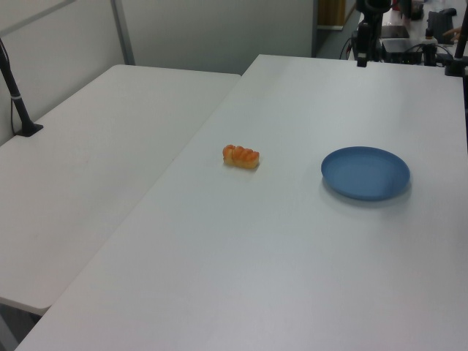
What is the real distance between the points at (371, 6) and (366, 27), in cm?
4.6
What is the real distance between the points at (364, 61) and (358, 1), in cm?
12.9
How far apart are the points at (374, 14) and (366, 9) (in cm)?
2.0
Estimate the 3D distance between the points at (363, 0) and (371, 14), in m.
0.035
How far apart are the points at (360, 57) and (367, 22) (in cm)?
7.6
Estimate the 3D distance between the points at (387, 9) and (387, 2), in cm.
1.5
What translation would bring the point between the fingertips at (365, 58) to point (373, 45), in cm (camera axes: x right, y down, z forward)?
2.3, -3.5, 1.9
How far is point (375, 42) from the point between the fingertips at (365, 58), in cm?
5.0
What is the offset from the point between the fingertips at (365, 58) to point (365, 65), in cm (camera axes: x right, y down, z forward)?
-1.4, 2.7, -4.0
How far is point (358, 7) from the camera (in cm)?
97.0
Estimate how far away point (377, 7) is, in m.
0.947
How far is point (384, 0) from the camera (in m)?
0.939
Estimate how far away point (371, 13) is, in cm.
95.5
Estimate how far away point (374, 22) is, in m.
0.981
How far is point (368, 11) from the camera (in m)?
0.955
